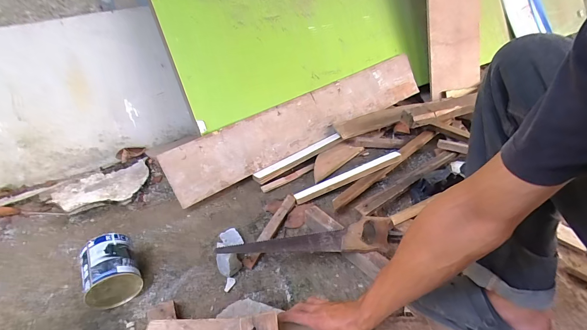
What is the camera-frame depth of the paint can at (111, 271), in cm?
69.0
